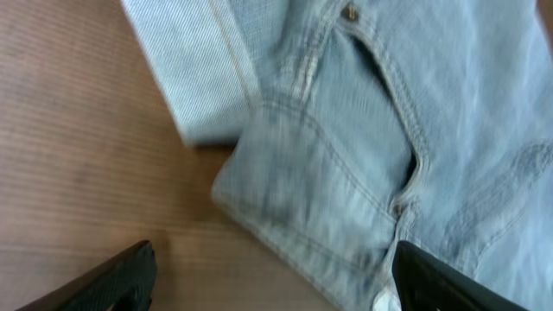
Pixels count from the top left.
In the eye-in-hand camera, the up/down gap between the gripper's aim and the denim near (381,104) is 1.1 inches up.
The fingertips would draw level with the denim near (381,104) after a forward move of 3.6 inches.
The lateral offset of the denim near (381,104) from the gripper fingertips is 2.4 inches to the right.
